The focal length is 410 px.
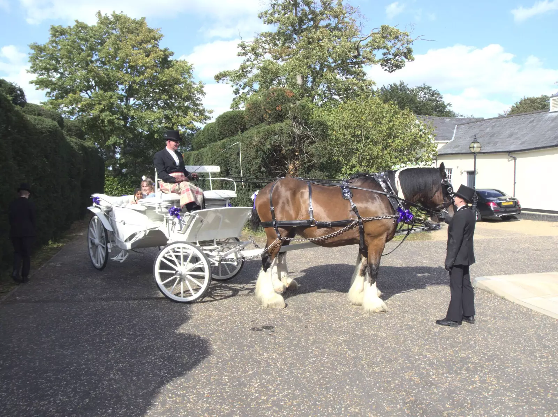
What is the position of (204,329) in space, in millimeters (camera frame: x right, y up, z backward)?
(-888, -1451, -4902)

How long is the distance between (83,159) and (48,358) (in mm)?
13350

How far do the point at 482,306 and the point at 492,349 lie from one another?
165 centimetres

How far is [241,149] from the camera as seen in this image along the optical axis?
13.3m

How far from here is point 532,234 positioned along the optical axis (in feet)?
47.1

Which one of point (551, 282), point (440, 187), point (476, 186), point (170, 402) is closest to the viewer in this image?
point (170, 402)

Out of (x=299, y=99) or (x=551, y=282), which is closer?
(x=551, y=282)

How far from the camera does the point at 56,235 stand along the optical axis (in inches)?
453

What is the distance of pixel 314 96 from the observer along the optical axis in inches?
1013

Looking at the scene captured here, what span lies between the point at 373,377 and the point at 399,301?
2451 millimetres

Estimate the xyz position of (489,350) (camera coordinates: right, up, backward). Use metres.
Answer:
(2.22, -1.50, -4.32)

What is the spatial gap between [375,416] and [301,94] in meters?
23.1

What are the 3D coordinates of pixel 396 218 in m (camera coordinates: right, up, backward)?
(1.59, -0.14, -5.54)

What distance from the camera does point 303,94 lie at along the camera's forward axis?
81.5 feet

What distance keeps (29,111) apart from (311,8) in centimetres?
2162

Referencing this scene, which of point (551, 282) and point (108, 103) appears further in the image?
point (108, 103)

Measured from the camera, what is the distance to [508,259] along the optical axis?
9422 millimetres

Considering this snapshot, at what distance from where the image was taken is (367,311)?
214 inches

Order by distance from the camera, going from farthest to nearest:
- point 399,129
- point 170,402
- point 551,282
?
point 399,129, point 551,282, point 170,402

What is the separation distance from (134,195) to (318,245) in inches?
168

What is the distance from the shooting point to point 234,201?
1385 centimetres

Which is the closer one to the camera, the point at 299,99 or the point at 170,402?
the point at 170,402

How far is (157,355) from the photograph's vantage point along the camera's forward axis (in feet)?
13.7
